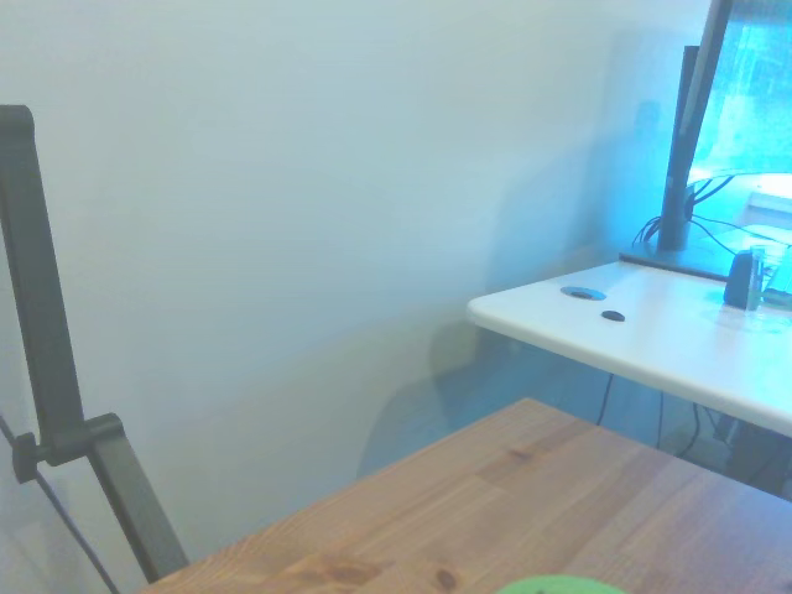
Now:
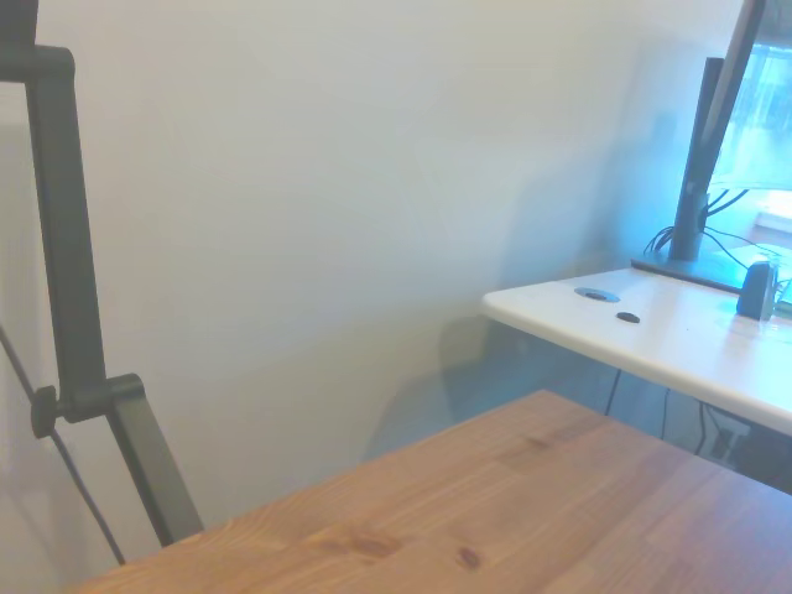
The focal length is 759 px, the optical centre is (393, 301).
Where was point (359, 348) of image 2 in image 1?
[347, 362]
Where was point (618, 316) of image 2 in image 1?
[603, 315]
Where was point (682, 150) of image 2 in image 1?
[666, 139]
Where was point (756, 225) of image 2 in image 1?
[749, 206]
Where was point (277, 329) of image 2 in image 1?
[262, 351]
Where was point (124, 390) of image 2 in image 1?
[103, 430]
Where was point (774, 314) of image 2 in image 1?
[760, 304]
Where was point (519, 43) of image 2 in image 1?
[490, 50]
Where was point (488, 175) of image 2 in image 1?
[467, 181]
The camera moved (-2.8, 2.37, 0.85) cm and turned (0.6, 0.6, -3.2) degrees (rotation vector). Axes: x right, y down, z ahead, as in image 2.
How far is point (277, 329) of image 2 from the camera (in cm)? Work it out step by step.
In image 1: (262, 351)
Lens distortion: small
With the camera's turn undone = (262, 351) rotated by (-0.6, -0.6, 3.2) degrees = (251, 351)
Disparity in x = 251 - 277 = -26 px
Pixels from centre = 251 - 393 = -142 px
Depth = (focal length * move right - pixels from centre * move ahead) / disparity = (759 * (-2.8) - (-142) * 0.85) / (-26) = (-2125.2 - (-120.7)) / (-26) = -2004.5 / (-26) = 77.1 cm
